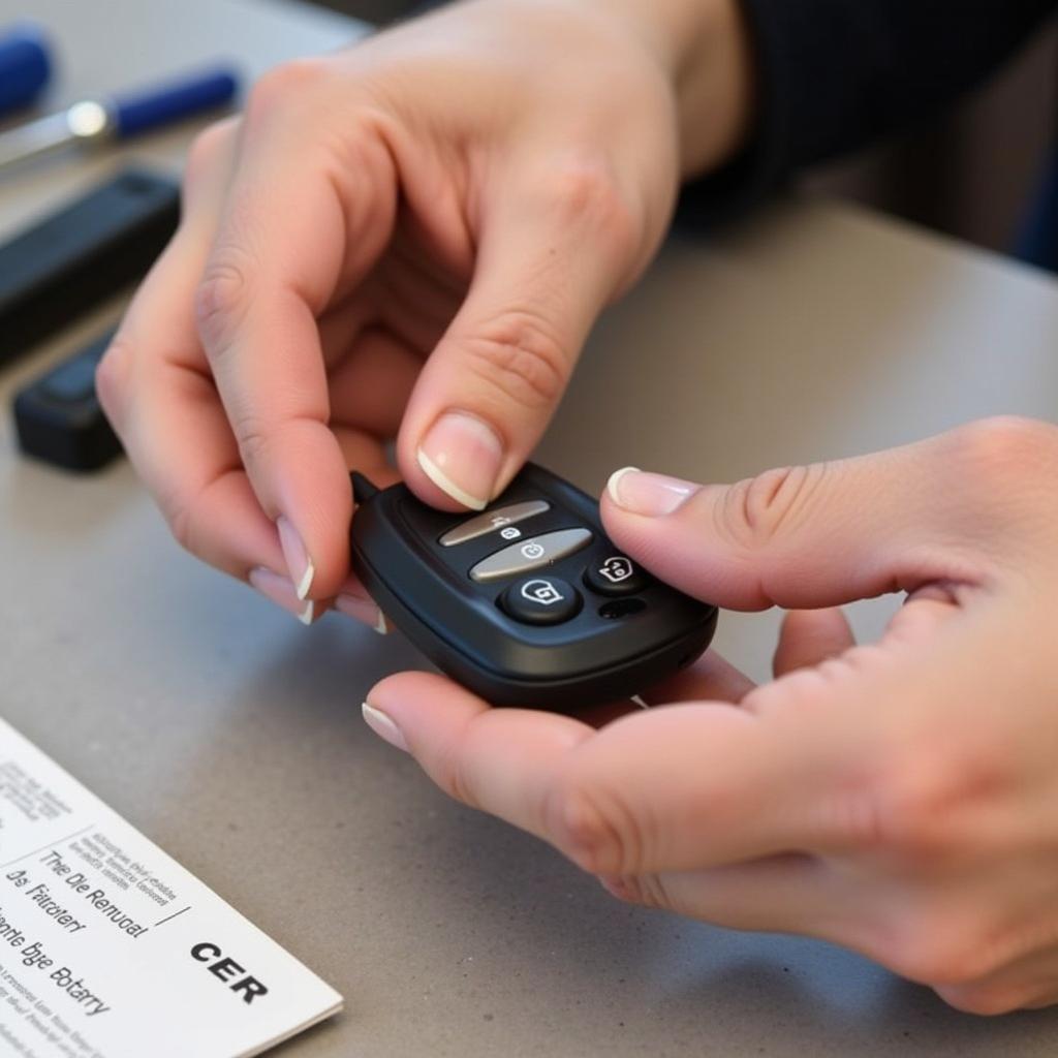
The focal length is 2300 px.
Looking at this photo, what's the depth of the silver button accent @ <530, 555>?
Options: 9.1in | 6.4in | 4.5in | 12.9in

12.9in

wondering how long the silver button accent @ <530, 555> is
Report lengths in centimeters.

1.8cm

